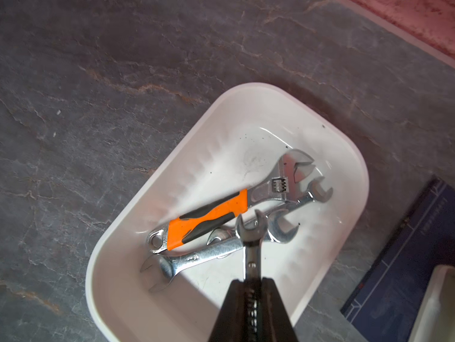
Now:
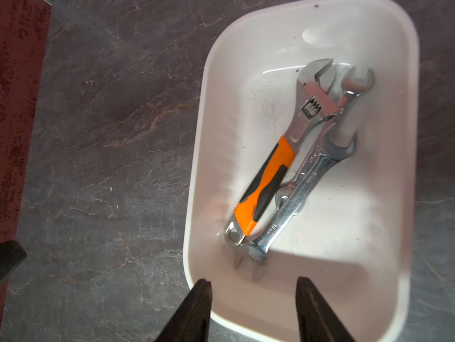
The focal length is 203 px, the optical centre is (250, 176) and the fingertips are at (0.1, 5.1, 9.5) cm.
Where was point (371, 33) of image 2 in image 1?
[345, 170]
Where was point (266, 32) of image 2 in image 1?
[281, 108]
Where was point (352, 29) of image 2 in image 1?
[335, 155]
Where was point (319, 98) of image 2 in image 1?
[288, 182]
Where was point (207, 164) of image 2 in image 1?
[172, 169]
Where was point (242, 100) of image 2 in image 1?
[233, 135]
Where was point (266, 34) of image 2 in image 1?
[280, 110]
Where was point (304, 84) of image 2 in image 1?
[285, 164]
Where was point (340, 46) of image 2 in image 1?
[323, 157]
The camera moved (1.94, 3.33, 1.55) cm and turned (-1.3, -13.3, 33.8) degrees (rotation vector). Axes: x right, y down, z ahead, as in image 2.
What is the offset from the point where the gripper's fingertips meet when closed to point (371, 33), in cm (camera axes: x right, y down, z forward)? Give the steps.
Same point in image 1: (345, 170)
Lens distortion: small, but non-square pixels can throw off triangulation
Depth ~ 16.3 cm
Right of the camera ~ 9.7 cm
Down from the camera ~ -10.7 cm
Offset = (right, down, depth) - fingertips = (9.7, -10.7, 16.3) - (0.1, 5.1, 9.5) = (9.6, -15.8, 6.8) cm
Between the fingers? no
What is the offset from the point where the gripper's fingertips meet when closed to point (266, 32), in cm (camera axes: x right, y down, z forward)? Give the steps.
Same point in image 1: (281, 108)
Lens distortion: small, but non-square pixels can throw off triangulation
Depth ~ 19.3 cm
Right of the camera ~ 1.5 cm
Down from the camera ~ -12.8 cm
Offset = (right, down, depth) - fingertips = (1.5, -12.8, 19.3) - (0.1, 5.1, 9.5) = (1.4, -17.9, 9.8) cm
Between the fingers? no
